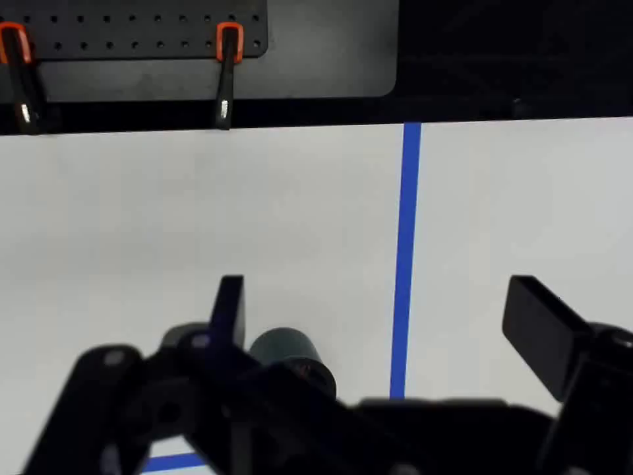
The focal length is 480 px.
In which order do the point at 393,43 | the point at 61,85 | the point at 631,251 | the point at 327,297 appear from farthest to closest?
the point at 631,251
the point at 327,297
the point at 393,43
the point at 61,85

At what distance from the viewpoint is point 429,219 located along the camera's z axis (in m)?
0.664

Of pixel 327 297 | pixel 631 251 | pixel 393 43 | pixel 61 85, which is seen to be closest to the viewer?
pixel 61 85

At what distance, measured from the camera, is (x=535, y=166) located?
676mm

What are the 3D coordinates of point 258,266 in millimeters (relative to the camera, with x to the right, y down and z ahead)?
(-77, 39, 628)

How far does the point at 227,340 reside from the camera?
0.118m

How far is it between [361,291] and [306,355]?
126mm

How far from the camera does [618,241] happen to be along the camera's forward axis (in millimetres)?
746

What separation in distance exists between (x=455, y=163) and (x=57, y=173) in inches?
19.40

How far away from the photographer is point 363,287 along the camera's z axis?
67.4 centimetres

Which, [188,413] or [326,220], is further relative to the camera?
[326,220]

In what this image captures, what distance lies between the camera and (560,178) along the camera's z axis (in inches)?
27.20

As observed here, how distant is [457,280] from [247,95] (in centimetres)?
38.7

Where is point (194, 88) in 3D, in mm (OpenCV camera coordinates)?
(-139, -171, 545)

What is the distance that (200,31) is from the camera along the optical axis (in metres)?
0.525

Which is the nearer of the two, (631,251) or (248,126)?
(248,126)

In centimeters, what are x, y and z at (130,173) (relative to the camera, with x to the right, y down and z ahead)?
(-22.0, -7.5, 55.8)

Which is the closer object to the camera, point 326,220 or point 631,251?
point 326,220

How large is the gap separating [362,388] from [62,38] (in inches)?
23.35

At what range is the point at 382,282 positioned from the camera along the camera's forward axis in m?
0.679

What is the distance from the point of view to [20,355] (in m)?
0.583

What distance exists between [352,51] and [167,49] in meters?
0.212

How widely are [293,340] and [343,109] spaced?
30.4 cm
